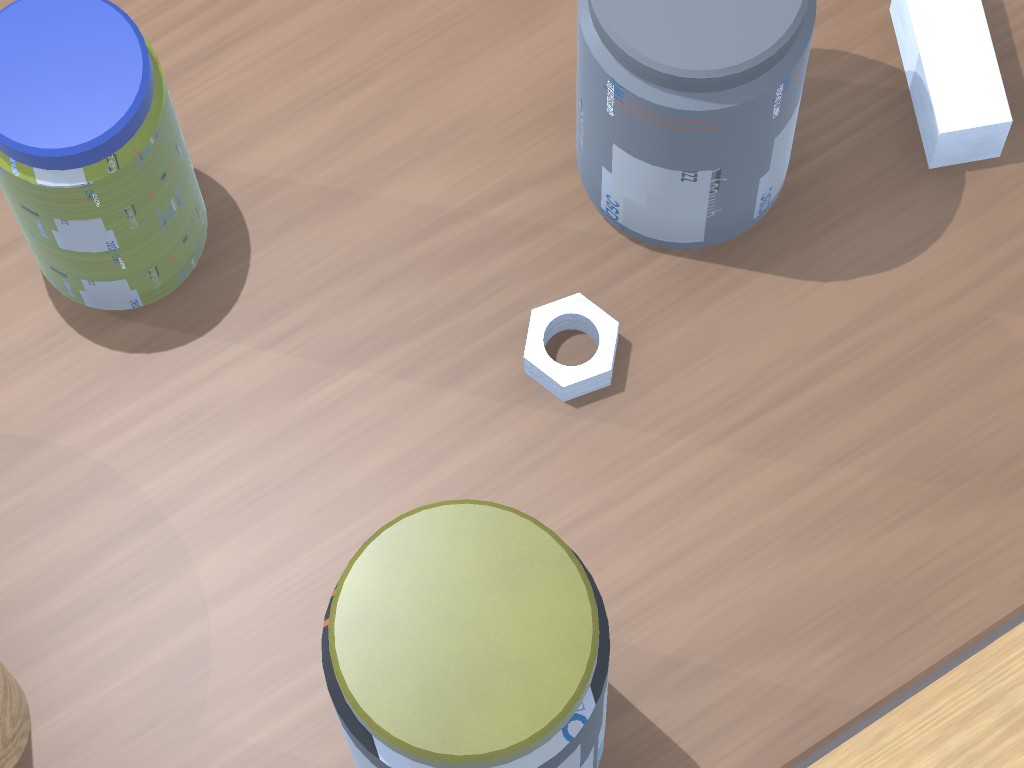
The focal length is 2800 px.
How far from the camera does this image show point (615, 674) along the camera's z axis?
0.994m

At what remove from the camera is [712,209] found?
100.7 centimetres

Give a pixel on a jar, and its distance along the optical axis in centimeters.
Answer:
(468, 644), 84.4 centimeters

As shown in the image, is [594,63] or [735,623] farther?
[735,623]

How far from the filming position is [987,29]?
1.038 metres

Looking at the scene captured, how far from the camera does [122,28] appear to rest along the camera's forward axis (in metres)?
0.922

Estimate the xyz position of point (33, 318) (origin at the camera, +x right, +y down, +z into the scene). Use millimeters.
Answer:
(-178, -24, 1043)

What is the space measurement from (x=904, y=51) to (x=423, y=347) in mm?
215

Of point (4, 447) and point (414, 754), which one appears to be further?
point (4, 447)

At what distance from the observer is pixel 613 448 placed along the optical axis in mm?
1022

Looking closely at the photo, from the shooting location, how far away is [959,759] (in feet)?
5.532

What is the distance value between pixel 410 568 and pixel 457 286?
0.698ft

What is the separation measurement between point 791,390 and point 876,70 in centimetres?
13.4

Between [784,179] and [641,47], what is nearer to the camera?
[641,47]

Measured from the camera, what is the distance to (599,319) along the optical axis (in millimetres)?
1020

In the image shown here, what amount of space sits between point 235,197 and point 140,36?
14.3cm

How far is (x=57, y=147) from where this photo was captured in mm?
909

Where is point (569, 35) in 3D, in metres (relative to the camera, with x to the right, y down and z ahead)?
(0.022, -0.134, 1.077)
